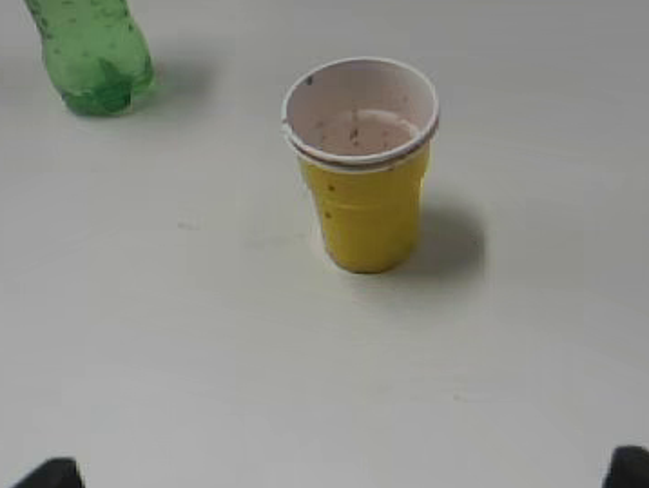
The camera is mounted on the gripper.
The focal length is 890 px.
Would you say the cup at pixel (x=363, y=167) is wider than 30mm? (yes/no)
Yes.
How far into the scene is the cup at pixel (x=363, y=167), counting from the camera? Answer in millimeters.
374mm.
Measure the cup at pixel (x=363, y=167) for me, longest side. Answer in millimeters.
96mm.
